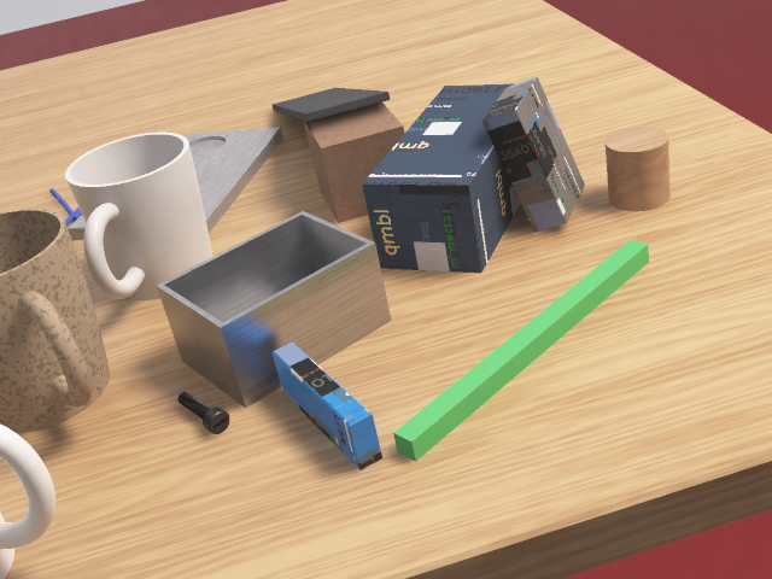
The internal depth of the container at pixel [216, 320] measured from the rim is 43 millimetres.
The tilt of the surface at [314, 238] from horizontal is 89 degrees.
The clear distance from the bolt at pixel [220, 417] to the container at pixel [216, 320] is 12 millimetres.
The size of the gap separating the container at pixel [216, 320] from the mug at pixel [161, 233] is 48 millimetres.
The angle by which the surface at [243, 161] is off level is 1 degree.
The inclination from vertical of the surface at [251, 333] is 0 degrees.
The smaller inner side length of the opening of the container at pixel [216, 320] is 57 millimetres.
